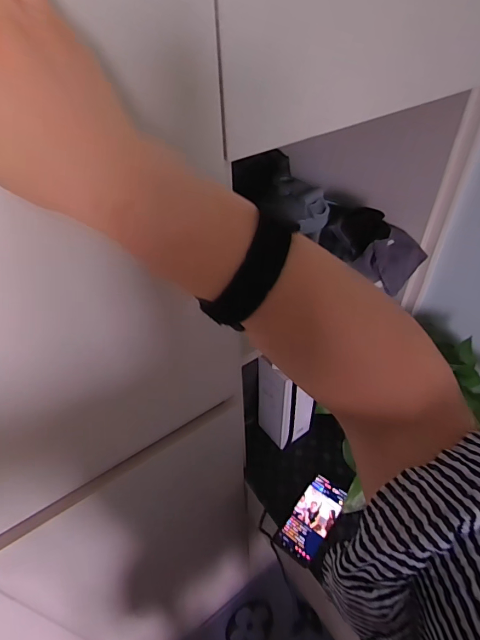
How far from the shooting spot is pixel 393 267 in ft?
2.463

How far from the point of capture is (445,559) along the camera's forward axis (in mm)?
198

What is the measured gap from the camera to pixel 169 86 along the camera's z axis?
28.2 cm

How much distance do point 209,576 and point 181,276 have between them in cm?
110.7

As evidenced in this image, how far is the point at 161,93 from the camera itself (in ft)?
0.923

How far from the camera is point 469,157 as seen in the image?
2.079 ft

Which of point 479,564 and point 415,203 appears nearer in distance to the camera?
point 479,564

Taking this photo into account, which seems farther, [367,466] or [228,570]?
[228,570]

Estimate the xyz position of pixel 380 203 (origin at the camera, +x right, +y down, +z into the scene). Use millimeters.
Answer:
(286, -239, 783)

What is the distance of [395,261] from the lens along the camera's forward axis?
75.3 centimetres

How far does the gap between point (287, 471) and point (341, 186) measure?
2.061ft

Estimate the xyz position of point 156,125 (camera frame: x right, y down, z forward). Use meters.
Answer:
(-0.063, -0.148, 0.290)

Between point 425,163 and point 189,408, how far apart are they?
59.1cm

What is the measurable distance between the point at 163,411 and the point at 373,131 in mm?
646

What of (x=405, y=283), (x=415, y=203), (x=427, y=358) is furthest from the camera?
(x=405, y=283)

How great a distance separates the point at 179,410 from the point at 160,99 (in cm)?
43.1

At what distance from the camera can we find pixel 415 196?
720 mm

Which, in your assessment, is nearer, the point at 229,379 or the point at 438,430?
the point at 438,430

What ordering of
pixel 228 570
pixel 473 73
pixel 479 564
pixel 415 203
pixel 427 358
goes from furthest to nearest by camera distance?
1. pixel 228 570
2. pixel 415 203
3. pixel 473 73
4. pixel 427 358
5. pixel 479 564

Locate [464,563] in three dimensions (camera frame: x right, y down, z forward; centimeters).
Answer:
(11.3, 12.2, 19.2)

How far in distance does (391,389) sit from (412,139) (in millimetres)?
626

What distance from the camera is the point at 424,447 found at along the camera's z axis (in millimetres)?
228

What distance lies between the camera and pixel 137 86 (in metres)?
0.273
